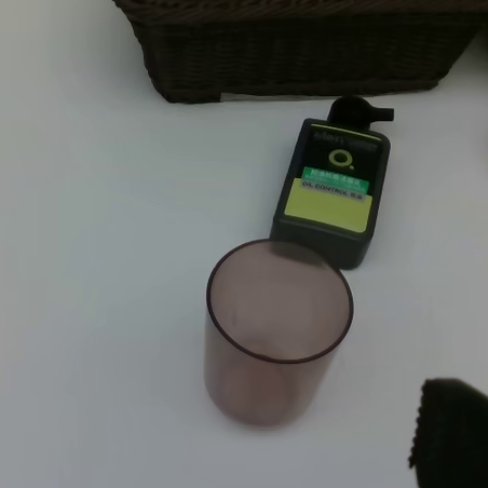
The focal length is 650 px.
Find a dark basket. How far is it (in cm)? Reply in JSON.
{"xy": [306, 41], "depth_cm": 48.4}
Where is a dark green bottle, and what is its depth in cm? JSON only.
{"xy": [333, 190], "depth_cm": 43.4}
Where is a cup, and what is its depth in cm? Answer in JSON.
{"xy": [275, 329], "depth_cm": 38.0}
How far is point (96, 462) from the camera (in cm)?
36.5
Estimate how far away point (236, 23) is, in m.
0.462
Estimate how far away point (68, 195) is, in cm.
47.7
